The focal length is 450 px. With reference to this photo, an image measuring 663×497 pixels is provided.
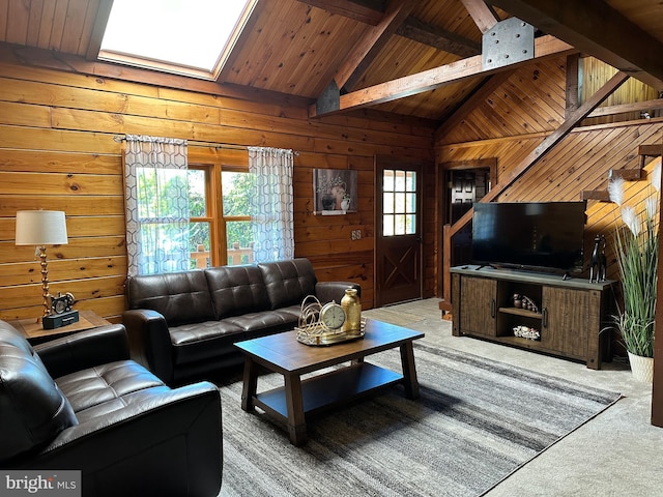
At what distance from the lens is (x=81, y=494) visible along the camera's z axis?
166 centimetres

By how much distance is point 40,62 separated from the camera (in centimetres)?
368

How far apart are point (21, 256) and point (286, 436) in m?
2.64

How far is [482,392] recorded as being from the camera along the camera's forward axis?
3375 mm

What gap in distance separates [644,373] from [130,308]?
4.18 metres

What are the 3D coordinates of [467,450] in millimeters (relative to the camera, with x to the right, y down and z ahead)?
(772, 1147, 2574)

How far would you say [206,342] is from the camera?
3543mm

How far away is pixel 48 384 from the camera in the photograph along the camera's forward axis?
69.6 inches

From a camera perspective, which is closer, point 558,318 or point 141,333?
point 141,333

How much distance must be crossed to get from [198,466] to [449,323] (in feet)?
13.2

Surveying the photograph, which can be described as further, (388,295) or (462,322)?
(388,295)

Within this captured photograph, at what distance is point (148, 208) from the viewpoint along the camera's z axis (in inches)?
164

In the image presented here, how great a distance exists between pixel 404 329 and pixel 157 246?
2.40 meters

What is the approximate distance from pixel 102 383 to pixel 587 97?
574 cm

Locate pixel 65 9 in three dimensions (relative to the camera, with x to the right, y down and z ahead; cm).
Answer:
(-203, -183, 348)

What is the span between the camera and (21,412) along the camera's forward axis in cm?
155

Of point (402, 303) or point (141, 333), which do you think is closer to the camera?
point (141, 333)

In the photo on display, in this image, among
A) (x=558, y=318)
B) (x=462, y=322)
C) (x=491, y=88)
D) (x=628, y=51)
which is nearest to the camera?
(x=628, y=51)

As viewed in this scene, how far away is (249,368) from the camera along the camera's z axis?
307cm

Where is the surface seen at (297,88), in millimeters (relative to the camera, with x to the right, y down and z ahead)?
(-386, -1836, 5211)

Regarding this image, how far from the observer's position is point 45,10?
11.3 feet

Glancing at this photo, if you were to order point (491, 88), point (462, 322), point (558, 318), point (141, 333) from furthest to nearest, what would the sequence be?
1. point (491, 88)
2. point (462, 322)
3. point (558, 318)
4. point (141, 333)

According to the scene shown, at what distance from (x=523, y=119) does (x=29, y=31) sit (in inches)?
213
